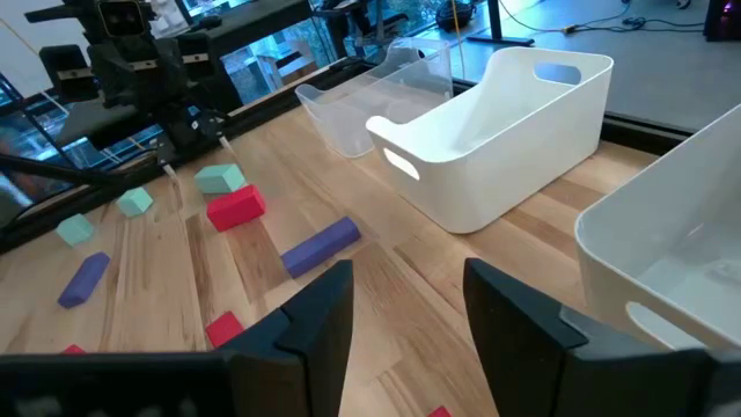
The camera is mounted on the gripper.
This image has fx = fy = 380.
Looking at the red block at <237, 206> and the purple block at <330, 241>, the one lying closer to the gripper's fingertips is the purple block.
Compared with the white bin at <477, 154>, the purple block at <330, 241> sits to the left in the photo.
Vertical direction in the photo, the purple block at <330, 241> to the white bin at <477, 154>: up.
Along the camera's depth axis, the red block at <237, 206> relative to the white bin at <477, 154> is farther.
